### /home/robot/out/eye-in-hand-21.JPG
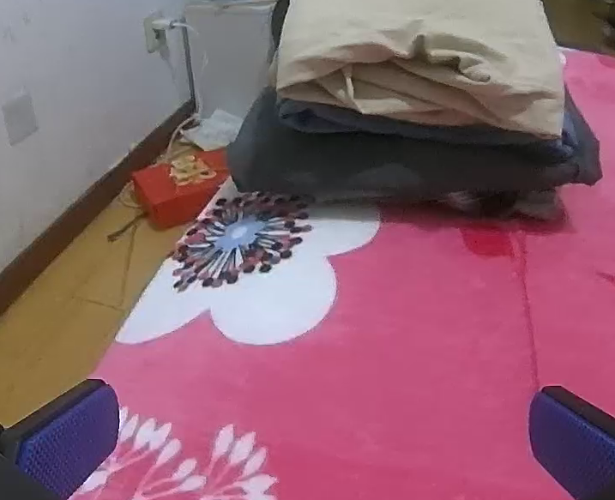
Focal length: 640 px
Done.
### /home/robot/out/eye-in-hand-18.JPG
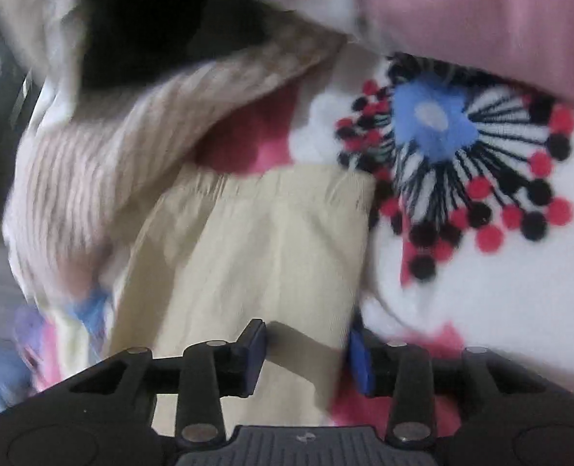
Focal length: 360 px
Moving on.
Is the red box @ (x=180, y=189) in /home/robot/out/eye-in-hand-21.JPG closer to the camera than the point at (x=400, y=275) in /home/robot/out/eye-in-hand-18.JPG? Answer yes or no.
No
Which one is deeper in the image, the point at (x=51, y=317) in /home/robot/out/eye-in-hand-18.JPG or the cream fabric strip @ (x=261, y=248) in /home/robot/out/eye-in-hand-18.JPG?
The point at (x=51, y=317) in /home/robot/out/eye-in-hand-18.JPG
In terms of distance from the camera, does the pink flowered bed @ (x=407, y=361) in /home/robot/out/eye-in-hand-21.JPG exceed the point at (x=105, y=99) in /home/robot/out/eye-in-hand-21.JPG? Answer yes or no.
No
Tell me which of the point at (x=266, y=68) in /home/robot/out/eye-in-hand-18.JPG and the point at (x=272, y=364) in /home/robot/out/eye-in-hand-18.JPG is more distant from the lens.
The point at (x=266, y=68) in /home/robot/out/eye-in-hand-18.JPG
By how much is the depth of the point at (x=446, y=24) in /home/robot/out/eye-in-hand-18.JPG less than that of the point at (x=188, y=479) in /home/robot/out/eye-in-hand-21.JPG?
26.7 cm
